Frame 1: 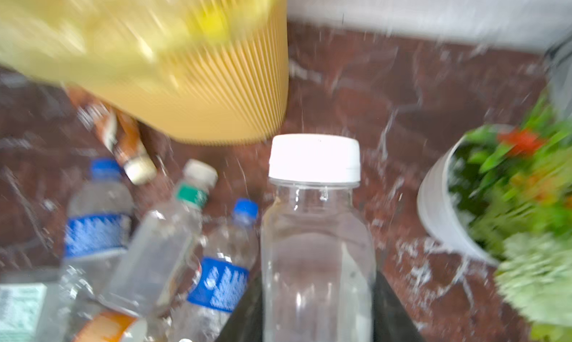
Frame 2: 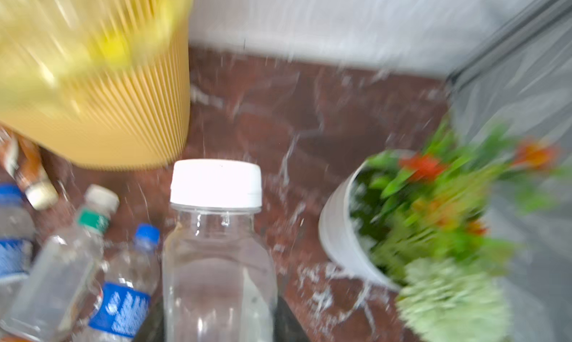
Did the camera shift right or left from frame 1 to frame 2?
right

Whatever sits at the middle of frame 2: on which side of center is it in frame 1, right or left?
right

